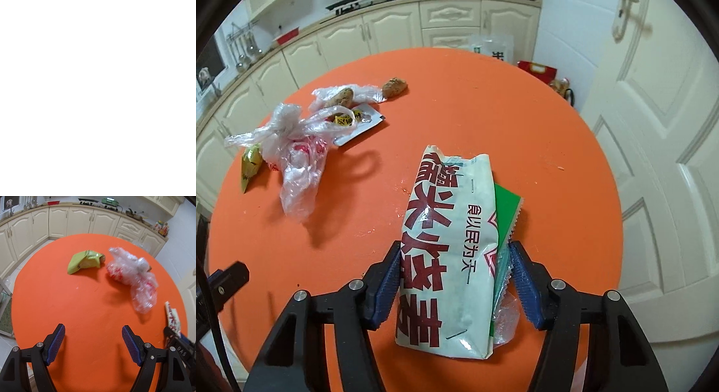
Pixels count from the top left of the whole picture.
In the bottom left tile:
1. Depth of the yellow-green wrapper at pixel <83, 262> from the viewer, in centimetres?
22.5
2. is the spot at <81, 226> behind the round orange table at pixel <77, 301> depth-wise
Yes.
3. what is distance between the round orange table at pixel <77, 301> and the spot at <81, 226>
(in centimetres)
163.7
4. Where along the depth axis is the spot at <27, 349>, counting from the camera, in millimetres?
63
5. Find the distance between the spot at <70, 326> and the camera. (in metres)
0.157
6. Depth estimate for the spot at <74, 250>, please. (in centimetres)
29.2
